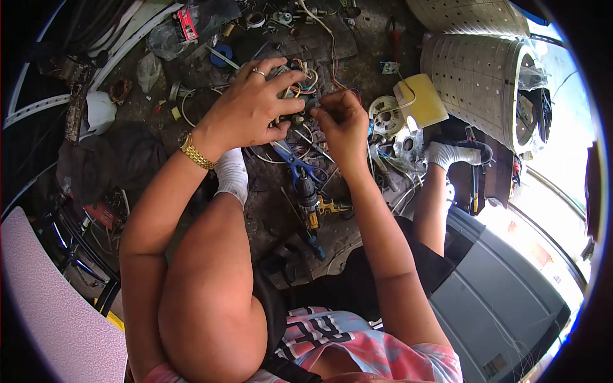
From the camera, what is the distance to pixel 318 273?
0.750 metres

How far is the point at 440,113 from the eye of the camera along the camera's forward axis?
37.5 centimetres

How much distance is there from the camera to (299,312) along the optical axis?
0.324 meters

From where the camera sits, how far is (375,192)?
27.6cm

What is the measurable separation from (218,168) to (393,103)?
51.1cm

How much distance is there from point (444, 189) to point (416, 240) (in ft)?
0.639

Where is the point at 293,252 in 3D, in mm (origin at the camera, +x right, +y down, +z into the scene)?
(-20, 204, 640)

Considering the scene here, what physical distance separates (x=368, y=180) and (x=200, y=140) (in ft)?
0.762

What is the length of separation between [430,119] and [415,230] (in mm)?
290

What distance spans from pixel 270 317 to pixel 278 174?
15.00 inches

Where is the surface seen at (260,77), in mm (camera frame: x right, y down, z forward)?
(-48, -144, 215)

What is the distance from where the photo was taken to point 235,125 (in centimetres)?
22.1

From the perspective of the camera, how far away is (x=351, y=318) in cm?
25.5

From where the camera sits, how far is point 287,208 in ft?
1.916

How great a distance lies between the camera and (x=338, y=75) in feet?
1.456

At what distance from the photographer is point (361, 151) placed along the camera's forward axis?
263 mm

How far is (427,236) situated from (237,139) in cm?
46.6

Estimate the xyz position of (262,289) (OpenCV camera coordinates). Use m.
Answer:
(-0.050, 0.135, 0.248)
